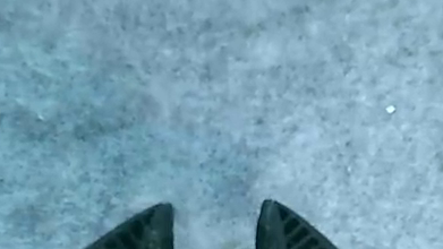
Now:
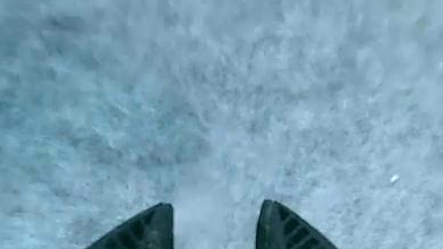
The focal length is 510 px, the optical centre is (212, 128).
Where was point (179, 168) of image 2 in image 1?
[126, 132]
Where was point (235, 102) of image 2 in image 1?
[180, 45]
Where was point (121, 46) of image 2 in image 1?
out of view
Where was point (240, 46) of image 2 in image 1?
out of view
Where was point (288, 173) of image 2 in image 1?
[259, 121]
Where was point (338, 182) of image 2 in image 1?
[318, 125]
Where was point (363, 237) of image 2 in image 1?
[357, 185]
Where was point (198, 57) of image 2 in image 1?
out of view
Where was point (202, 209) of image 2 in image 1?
[162, 179]
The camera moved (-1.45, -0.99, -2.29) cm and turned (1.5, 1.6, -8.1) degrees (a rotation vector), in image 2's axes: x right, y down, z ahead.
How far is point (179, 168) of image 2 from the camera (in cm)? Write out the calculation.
Match in image 1: (126, 132)
Lens distortion: small
Corrected for the turn = (126, 132) rotated by (-1.5, -1.6, 8.1) degrees = (111, 132)
Parallax in x = 111 - 179 = -68 px
Pixels from centre = 111 - 212 = -101 px
Depth = (focal length * move right - pixels from centre * move ahead) / parallax = (510 * (-1.45) - (-101) * (-2.29)) / (-68) = (-739.5 - 231.29) / (-68) = -970.79 / (-68) = 14.3 cm
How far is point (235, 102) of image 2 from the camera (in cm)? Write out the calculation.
Match in image 1: (180, 45)
Lens distortion: small
Corrected for the turn = (180, 45) rotated by (-1.5, -1.6, 8.1) degrees = (177, 54)
Parallax in x = 177 - 235 = -58 px
Pixels from centre = 177 - 212 = -35 px
Depth = (focal length * move right - pixels from centre * move ahead) / parallax = (510 * (-1.45) - (-35) * (-2.29)) / (-58) = (-739.5 - 80.15) / (-58) = -819.65 / (-58) = 14.1 cm
